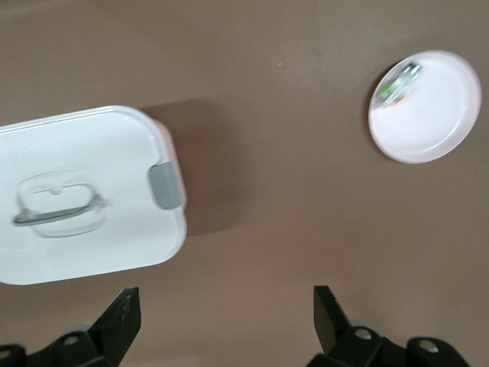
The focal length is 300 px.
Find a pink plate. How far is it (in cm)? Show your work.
Location: (425, 107)
Opposite edges: (381, 150), (468, 63)
Apparent span = sqrt((468 - 381)^2 + (150 - 63)^2) = 123 px
Real span: about 20.2 cm
Distance from the camera = focal length * real span / apparent span = 300 * 20.2 / 123 = 49.3 cm
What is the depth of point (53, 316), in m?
0.67
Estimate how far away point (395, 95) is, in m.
0.48
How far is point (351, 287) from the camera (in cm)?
62.7
